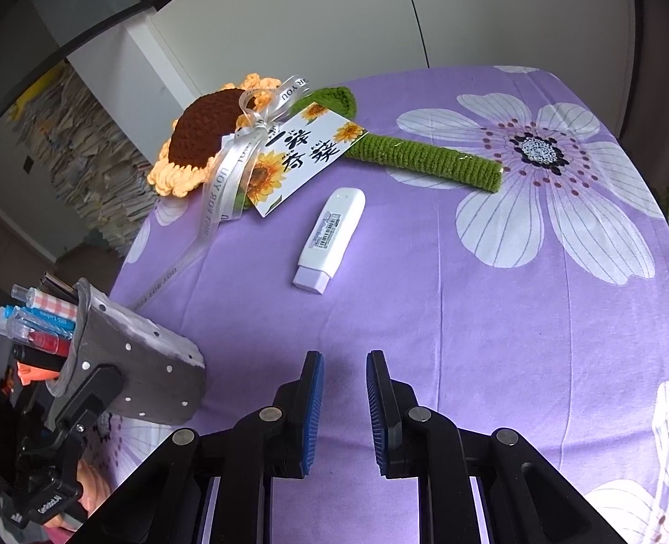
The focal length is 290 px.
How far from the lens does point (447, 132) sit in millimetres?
225

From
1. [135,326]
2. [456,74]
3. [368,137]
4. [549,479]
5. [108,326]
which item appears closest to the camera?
[549,479]

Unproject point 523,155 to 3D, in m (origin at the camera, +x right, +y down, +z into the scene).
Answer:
(0.154, -0.099, 0.188)

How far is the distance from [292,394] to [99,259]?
232.3 cm

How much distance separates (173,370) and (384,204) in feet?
0.599

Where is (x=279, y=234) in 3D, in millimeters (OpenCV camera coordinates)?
(-44, -30, 227)

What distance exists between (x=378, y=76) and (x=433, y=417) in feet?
1.358

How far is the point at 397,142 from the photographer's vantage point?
0.202 metres

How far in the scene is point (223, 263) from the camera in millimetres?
233

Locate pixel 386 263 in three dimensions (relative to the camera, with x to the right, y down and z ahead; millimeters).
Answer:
(33, -6, 180)

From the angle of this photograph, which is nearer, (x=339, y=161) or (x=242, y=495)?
(x=242, y=495)

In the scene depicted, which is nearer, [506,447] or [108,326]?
[506,447]

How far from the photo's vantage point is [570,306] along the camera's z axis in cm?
12.2

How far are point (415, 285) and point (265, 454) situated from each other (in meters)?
0.127

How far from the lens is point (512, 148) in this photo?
19.4 centimetres

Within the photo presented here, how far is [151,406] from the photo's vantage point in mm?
136

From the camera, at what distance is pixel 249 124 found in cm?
25.8

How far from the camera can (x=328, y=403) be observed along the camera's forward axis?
14.6 centimetres

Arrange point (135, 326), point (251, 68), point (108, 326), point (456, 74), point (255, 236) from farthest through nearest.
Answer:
point (251, 68)
point (456, 74)
point (255, 236)
point (135, 326)
point (108, 326)

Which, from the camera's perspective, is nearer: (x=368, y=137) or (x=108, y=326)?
(x=108, y=326)

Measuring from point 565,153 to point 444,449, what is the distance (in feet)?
0.829

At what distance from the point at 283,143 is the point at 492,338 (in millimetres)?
230

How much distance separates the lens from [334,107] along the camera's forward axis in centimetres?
28.7
